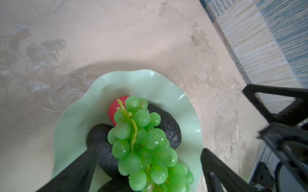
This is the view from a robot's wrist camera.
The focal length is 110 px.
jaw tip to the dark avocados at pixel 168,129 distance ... 92 mm
